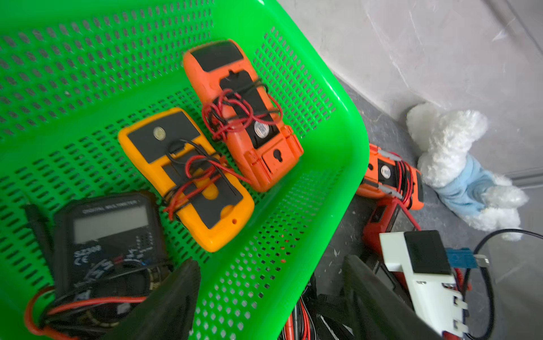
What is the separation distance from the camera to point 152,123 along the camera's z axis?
0.185m

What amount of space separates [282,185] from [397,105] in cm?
40.2

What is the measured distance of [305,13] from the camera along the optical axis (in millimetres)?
373

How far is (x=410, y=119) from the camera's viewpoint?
450 millimetres

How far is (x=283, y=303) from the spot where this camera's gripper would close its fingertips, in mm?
57

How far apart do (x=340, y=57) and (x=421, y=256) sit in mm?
393

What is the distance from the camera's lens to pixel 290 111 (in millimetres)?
281

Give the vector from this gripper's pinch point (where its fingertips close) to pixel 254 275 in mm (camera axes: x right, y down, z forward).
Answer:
(-14, 39, 65)

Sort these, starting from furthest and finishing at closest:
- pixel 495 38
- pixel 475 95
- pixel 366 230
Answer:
pixel 475 95 > pixel 495 38 > pixel 366 230

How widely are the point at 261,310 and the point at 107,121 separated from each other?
0.733 ft

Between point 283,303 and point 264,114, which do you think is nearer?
point 283,303

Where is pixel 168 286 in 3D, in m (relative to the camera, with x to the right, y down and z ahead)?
(-0.038, 0.043, 0.070)

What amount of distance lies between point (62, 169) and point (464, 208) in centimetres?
66.7

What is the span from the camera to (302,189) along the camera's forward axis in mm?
233

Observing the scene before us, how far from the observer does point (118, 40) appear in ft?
0.555

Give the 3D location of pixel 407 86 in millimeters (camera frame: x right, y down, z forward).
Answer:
(309, -161, 431)

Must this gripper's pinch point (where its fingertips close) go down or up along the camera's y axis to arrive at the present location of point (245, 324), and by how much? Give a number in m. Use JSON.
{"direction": "down", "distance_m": 0.052}

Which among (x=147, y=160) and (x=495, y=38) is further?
(x=495, y=38)

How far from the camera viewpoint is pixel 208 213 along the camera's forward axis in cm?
17.5

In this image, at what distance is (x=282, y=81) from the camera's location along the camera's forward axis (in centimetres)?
26.6

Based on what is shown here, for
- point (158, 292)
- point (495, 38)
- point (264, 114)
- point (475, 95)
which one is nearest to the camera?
point (158, 292)

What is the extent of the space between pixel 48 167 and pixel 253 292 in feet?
0.674

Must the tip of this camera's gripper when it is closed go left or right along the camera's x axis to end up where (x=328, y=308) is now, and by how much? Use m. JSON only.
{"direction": "right", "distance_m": 0.058}

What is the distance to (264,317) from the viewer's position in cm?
12.7

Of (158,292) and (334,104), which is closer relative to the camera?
(158,292)

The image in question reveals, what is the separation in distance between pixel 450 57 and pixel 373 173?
10.77 inches

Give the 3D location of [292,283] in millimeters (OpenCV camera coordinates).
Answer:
(16, 83, 140)
